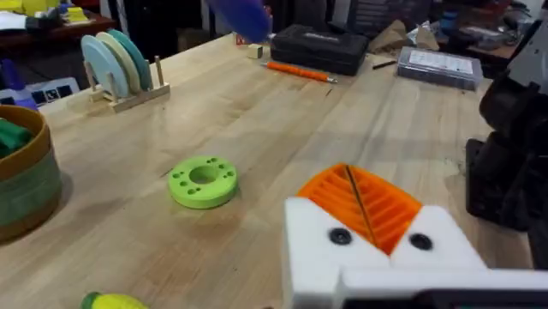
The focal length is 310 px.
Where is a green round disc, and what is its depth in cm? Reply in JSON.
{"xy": [202, 176], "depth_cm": 42.7}
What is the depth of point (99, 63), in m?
0.54
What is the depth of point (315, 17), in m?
1.71
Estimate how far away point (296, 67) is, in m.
0.80
